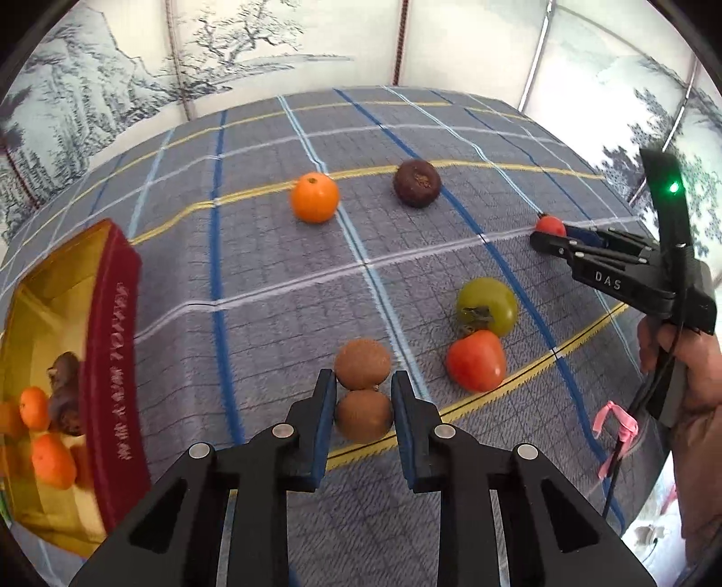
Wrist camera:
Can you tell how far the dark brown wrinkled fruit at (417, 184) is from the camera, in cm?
20.8 cm
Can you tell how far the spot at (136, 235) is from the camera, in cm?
19.7 cm
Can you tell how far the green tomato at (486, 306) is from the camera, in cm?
14.1 cm
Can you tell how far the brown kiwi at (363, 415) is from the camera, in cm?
10.2 cm
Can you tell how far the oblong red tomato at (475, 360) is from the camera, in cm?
13.0 cm
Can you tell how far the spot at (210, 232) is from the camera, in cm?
19.8 cm
